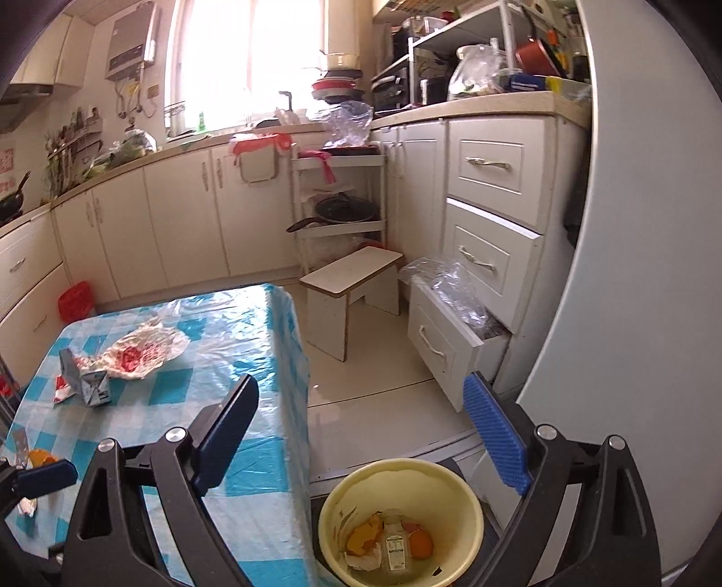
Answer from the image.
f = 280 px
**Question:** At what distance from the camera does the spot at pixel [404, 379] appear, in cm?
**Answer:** 83.6 cm

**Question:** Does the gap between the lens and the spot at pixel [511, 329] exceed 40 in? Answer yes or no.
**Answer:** No

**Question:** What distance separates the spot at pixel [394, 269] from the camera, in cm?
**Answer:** 102.1 cm

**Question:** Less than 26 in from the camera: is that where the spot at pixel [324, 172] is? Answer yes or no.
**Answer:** No

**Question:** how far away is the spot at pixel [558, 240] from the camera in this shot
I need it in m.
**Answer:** 0.421 m

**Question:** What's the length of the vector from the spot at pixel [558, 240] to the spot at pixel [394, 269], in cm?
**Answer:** 65.1 cm

